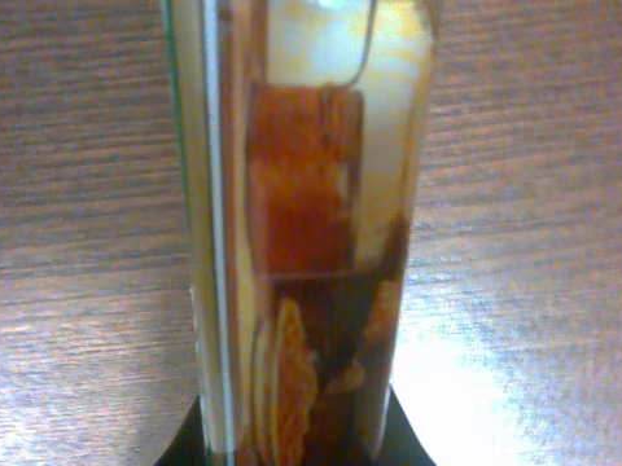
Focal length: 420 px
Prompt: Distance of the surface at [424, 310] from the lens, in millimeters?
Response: About 113 mm.

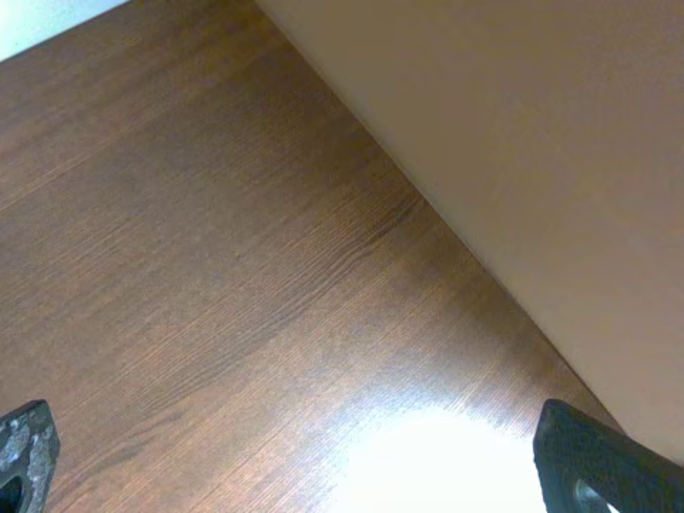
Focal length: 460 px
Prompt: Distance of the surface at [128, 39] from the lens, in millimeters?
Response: About 521 mm.

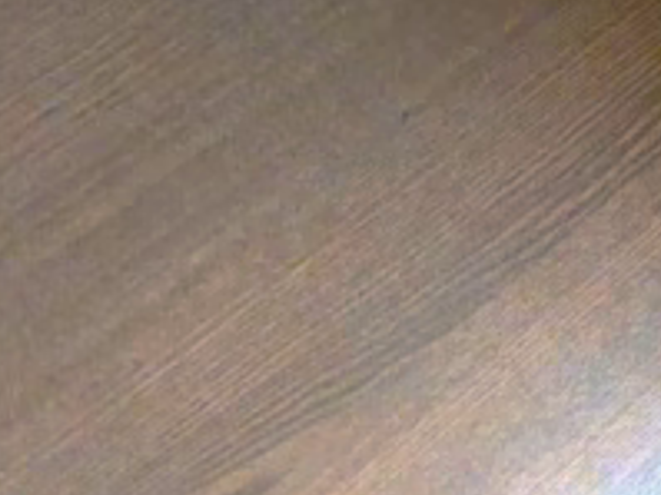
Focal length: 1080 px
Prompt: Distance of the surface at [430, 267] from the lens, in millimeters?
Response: About 491 mm.

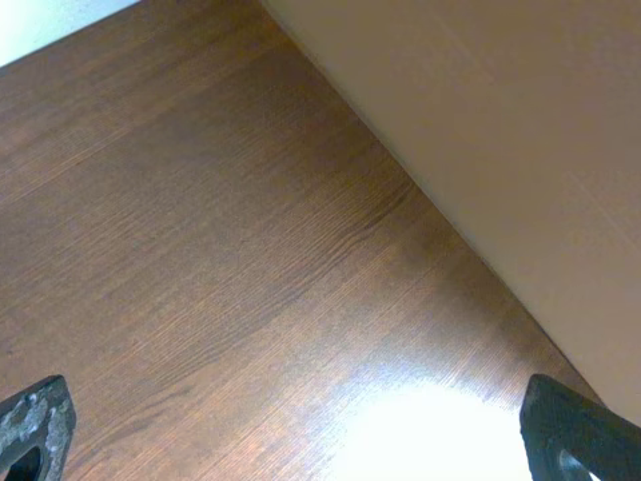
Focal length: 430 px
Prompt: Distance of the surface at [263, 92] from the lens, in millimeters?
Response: About 556 mm.

